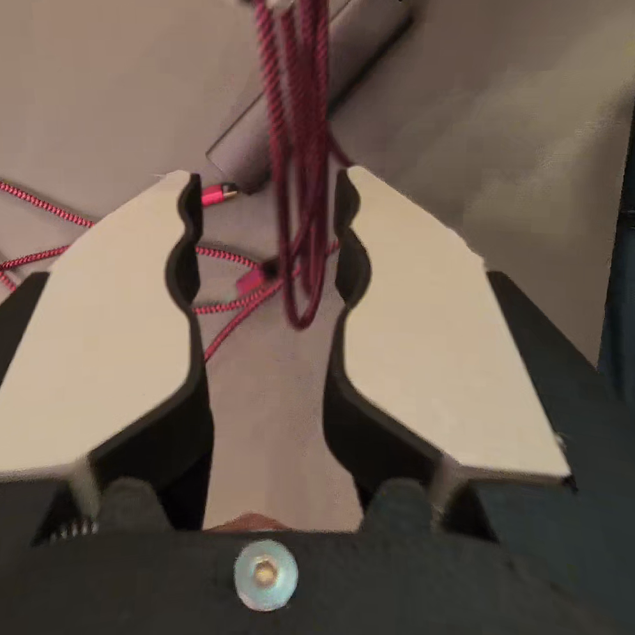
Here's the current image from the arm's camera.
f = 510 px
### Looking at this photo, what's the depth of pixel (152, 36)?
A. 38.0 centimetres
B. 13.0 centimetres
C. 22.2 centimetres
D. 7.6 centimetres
C

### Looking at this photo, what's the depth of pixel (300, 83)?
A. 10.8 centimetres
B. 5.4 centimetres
A

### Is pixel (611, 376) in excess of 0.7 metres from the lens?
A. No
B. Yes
A

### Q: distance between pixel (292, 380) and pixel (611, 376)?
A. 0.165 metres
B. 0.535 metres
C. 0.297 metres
A

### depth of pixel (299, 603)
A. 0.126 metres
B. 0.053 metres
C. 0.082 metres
B

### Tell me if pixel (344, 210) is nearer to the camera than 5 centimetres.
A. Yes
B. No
B

